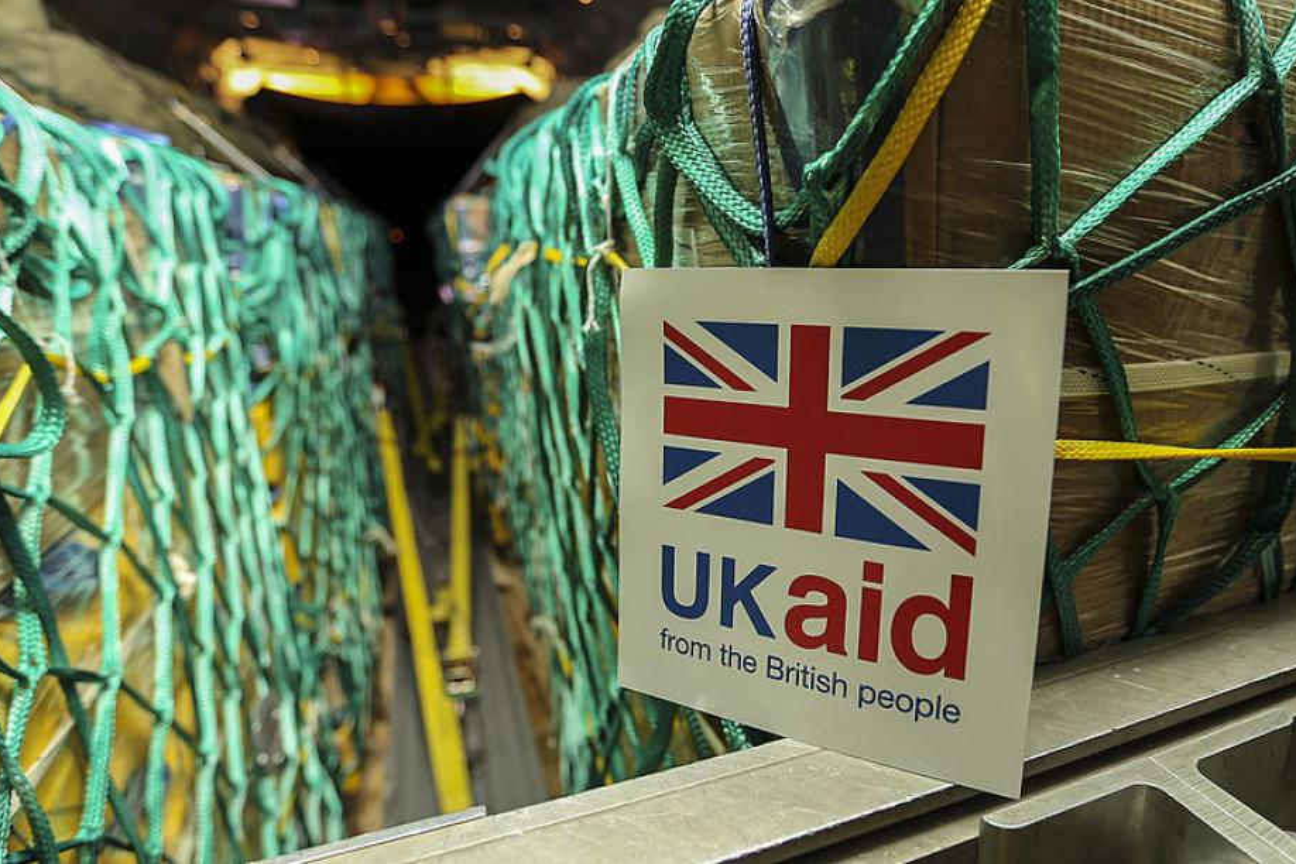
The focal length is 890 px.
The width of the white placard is 27 cm.
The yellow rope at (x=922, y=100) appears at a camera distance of 48 cm.
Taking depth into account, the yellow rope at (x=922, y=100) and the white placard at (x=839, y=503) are 24 cm apart.
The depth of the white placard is 54 cm.
